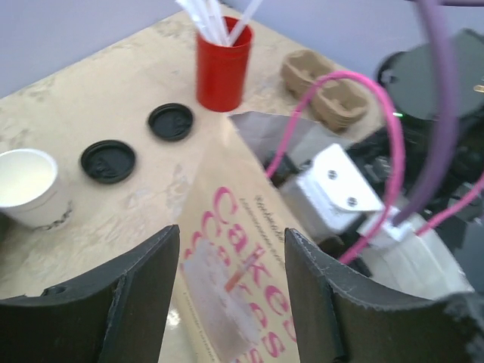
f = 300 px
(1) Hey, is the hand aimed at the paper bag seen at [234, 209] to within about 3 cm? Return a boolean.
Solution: False
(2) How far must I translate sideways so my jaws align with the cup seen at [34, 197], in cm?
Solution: Left 25.3 cm
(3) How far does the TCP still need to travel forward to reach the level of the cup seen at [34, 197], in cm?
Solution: 14.8 cm
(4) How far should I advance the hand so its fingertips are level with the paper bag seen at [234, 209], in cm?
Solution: 5.9 cm
